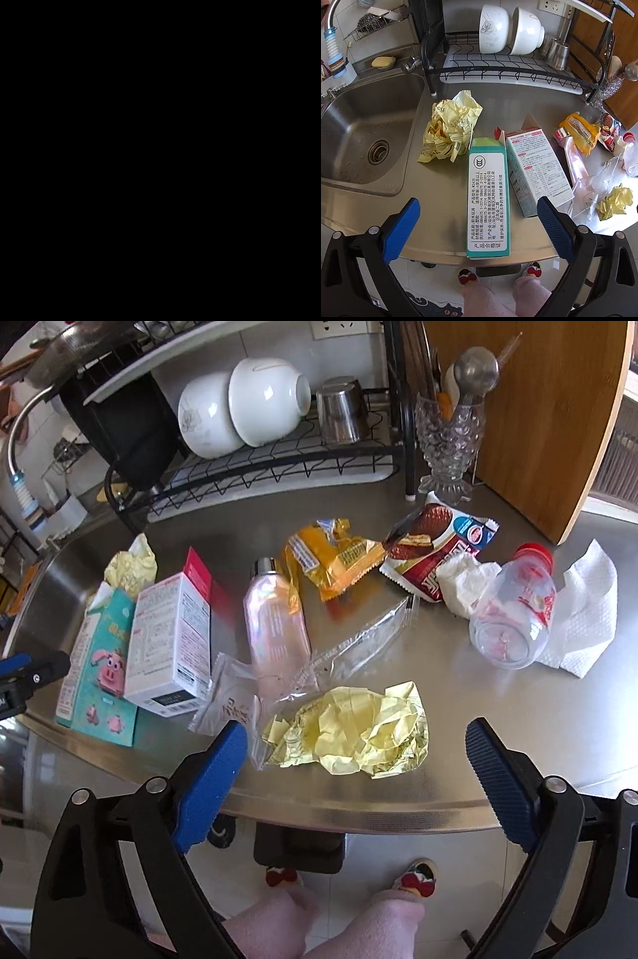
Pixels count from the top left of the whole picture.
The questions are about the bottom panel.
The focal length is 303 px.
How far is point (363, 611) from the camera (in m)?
0.263
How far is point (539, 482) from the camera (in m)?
0.244
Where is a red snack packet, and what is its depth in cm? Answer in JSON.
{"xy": [434, 552], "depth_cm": 25.2}
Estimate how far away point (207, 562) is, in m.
0.319
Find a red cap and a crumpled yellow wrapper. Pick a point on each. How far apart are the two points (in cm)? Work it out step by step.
Red cap: pixel (539, 553), depth ≈ 22.2 cm
Crumpled yellow wrapper: pixel (356, 734), depth ≈ 16.6 cm
Gap in the image plane ≈ 20.8 cm
Depth gap = 22.2 - 16.6 = 5.6 cm
Straight-line distance = √(gap in the image plane² + depth gap²) = √(20.8² + 5.6²) = 21.5 cm
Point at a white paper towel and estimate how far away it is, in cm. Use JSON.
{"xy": [586, 611], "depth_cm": 19.1}
